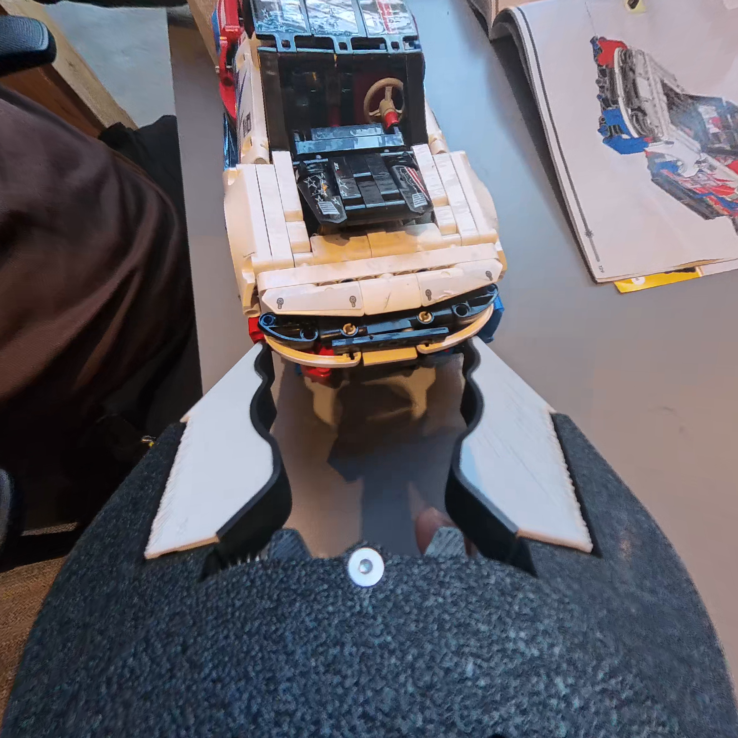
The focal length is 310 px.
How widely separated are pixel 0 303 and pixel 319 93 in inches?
9.39

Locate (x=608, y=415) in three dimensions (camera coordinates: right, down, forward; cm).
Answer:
(13.7, 2.7, 17.7)

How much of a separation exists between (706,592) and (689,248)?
7.82 inches

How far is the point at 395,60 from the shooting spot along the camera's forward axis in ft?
0.470

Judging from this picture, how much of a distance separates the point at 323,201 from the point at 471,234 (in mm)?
63

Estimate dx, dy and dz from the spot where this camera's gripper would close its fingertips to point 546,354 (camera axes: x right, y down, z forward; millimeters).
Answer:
(109, 5, 37)

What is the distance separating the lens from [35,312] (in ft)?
0.706

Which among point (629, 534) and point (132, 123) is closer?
point (629, 534)

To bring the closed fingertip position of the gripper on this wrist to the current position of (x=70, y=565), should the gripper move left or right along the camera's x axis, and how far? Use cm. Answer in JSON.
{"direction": "left", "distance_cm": 5.2}

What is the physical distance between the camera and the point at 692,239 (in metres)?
0.203

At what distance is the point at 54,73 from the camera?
646 mm

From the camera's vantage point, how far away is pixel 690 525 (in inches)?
6.22

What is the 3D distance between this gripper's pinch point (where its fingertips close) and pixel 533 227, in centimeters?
15.7

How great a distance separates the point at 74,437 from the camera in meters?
0.281

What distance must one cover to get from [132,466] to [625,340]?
1.402 ft

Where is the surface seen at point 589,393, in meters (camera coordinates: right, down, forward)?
(0.129, 0.014, 0.181)

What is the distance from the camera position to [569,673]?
0.041 m

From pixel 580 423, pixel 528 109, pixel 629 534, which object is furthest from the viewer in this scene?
pixel 528 109

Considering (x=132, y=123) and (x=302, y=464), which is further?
(x=132, y=123)

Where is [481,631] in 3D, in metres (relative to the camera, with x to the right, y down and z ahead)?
(0.016, 0.038, 0.045)

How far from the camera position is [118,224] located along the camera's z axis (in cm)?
26.1

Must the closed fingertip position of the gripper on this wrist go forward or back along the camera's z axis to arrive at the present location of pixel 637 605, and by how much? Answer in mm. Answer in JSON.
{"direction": "back", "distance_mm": 102}

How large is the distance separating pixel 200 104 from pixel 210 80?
0.106ft

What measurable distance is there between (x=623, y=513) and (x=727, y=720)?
0.097 feet

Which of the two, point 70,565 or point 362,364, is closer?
point 70,565

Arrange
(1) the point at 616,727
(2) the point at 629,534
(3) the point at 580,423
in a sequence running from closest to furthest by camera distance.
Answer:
(1) the point at 616,727, (2) the point at 629,534, (3) the point at 580,423

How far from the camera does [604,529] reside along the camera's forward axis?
2.43 inches
